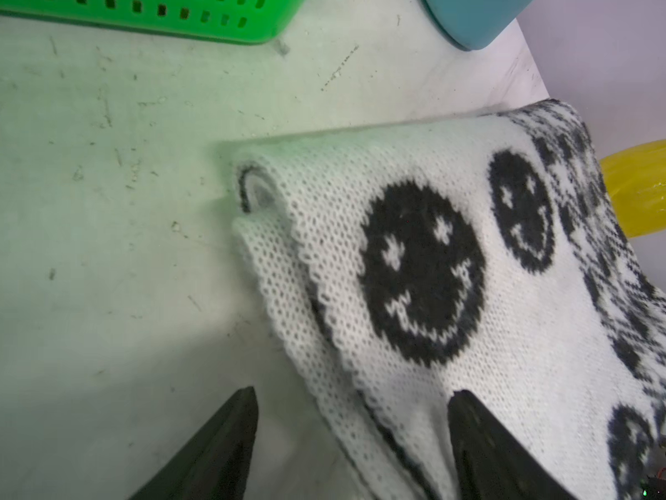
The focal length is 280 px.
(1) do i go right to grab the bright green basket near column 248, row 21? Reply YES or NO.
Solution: NO
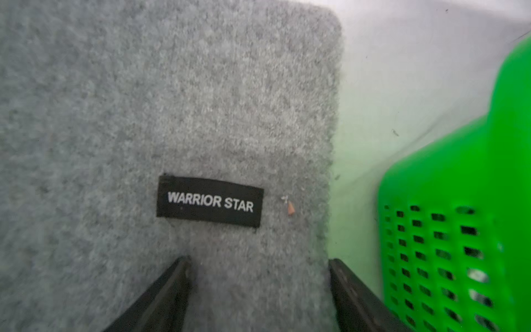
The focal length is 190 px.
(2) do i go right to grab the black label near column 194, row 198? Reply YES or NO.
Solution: NO
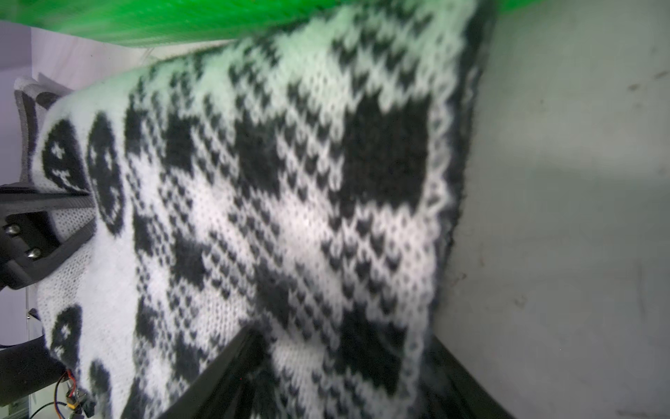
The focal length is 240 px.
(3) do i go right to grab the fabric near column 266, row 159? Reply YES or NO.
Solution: NO
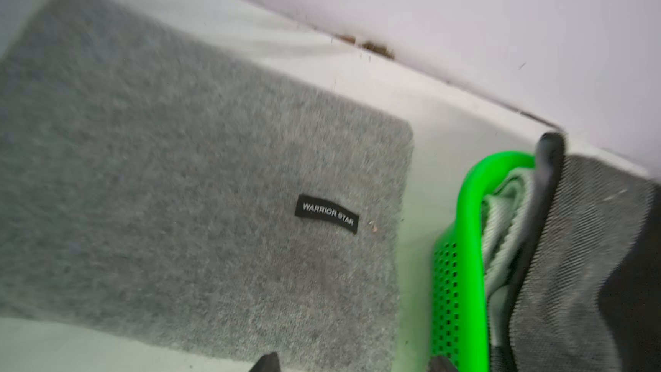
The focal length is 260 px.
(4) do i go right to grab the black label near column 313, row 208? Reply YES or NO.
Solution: NO
